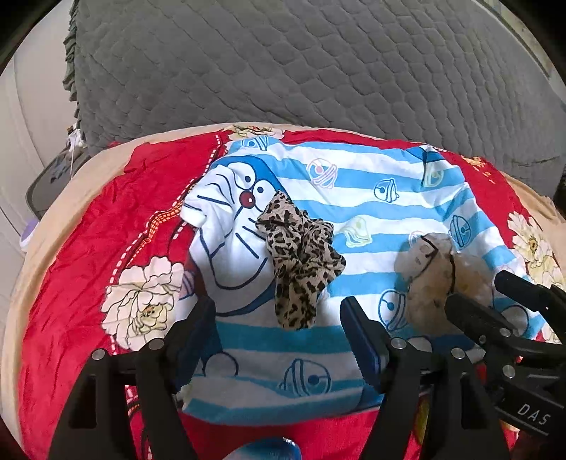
If you stretched a string from the point at (126,140) straight to the beige scrunchie seen at (435,276), how long would it be, in cm? Digits only.

63.8

The point at (352,189) is further than the beige scrunchie seen at (435,276) by how much, in cm? Digits only.

9.9

What distance is the point at (367,400) from the camera at, in cm? Digits only.

9.3

Give the 3D distance separating the red floral blanket seen at (106,240) and the blue-and-white striped cartoon cloth seen at (354,205). (Unit: cm) Digits only.

28.8

closest to cam between the blue-and-white striped cartoon cloth seen at (354,205) and the point at (405,137)?

blue-and-white striped cartoon cloth seen at (354,205)

From the camera, how far is the red floral blanket seen at (106,240), in cm? Digits only.

19.4

